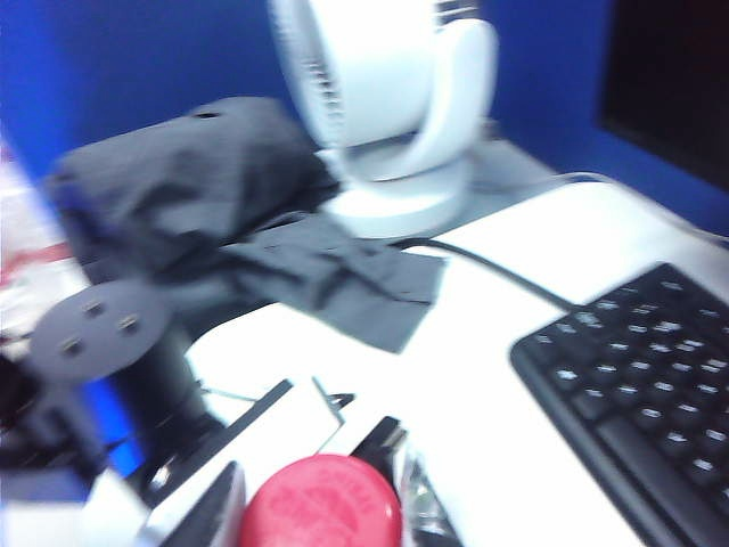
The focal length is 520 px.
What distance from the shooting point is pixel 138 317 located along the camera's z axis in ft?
0.737

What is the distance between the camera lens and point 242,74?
597 mm

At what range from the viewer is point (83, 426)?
23.2 centimetres

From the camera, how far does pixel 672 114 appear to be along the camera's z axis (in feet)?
1.027

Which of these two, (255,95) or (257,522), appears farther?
(255,95)

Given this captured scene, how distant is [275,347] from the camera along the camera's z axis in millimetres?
424

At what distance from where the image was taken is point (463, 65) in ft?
1.520

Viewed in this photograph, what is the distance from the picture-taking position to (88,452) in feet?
0.819

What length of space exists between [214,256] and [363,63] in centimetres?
21.4

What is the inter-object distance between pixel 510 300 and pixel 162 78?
424 mm

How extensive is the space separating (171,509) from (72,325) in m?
0.111

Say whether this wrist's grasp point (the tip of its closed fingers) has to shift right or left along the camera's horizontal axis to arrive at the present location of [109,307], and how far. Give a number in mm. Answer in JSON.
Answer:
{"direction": "left", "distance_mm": 107}

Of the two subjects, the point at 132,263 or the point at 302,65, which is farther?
the point at 302,65

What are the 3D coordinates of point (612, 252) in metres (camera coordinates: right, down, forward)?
(0.215, -0.018, 0.464)

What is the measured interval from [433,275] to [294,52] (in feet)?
0.886

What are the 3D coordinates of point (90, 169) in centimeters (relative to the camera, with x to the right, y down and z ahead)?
(-22.1, -8.1, 41.1)

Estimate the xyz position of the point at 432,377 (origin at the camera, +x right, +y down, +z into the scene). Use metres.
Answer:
(0.045, 0.079, 0.385)

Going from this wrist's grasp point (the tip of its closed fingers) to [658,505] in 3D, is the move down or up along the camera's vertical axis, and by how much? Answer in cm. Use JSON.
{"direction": "down", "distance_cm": 9.3}

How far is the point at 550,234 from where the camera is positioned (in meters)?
0.491

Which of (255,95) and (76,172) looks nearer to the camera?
(76,172)

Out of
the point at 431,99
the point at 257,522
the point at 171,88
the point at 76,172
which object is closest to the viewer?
the point at 257,522

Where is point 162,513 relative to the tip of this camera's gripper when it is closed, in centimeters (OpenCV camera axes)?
(-5.2, 3.4, 5.7)

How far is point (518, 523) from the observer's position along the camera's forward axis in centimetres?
30.6

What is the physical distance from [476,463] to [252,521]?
27.7 centimetres

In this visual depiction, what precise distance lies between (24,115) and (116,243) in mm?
177

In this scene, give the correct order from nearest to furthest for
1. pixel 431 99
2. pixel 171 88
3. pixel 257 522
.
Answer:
pixel 257 522
pixel 431 99
pixel 171 88

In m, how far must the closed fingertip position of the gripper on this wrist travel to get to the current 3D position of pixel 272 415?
0.084
